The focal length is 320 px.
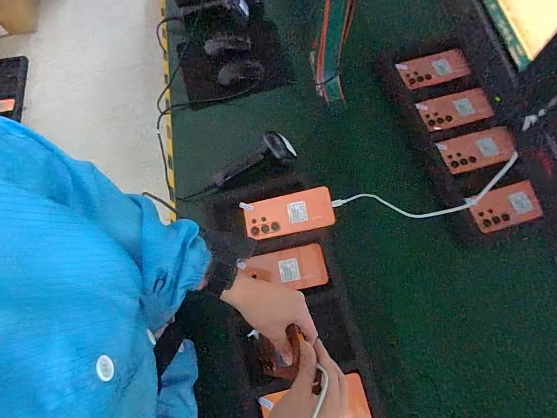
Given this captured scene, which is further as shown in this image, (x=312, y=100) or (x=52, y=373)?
(x=312, y=100)

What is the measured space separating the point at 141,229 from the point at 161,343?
0.259 metres

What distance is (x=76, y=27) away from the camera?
174.7 centimetres

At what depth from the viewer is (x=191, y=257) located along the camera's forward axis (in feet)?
1.243

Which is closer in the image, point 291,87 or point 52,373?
point 52,373

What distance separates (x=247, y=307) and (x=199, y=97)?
52.6cm

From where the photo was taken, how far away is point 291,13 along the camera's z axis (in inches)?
29.91

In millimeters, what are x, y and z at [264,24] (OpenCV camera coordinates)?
(-34, -439, 762)

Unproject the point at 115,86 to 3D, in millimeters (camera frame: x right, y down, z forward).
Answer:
(-893, -669, 1754)

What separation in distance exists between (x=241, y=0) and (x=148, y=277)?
0.687 metres

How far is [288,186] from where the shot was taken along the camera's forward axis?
0.638 m

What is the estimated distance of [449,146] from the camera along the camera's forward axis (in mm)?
675

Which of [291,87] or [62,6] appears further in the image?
[62,6]

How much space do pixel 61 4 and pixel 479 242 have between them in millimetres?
2268

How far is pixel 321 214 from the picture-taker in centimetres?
59.7

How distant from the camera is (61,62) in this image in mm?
1701

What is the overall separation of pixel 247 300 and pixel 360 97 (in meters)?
0.520

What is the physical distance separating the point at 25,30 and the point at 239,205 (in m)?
1.786

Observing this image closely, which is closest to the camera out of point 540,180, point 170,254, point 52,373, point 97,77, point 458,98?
point 52,373

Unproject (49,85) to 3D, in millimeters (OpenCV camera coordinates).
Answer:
(-1189, -642, 1664)

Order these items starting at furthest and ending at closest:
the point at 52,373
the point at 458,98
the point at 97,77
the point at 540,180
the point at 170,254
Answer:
the point at 97,77, the point at 458,98, the point at 540,180, the point at 170,254, the point at 52,373

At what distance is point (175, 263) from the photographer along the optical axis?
36.7cm

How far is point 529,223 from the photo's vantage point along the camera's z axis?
604 mm
